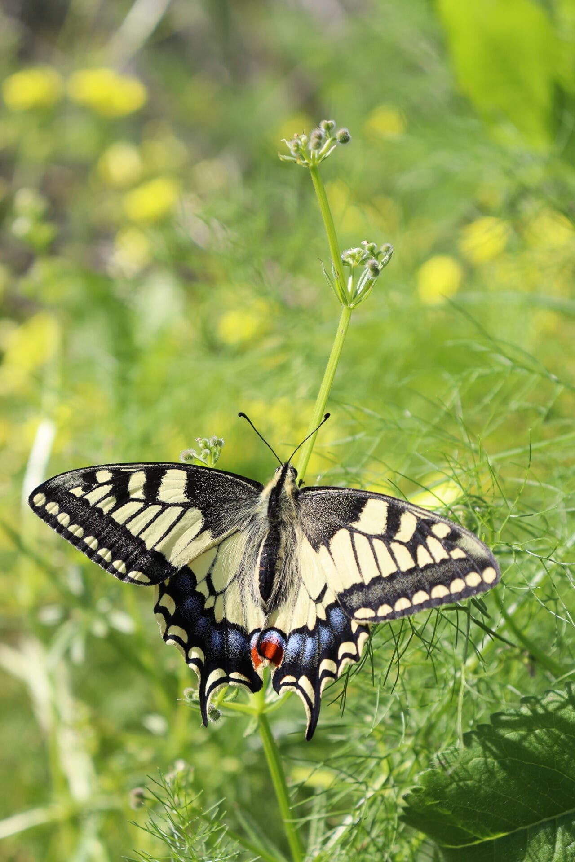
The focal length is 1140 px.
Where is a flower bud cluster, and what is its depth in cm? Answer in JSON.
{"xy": [316, 144], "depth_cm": 18.9}
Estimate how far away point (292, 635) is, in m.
0.213
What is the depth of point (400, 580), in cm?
19.8
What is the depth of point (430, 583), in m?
0.194
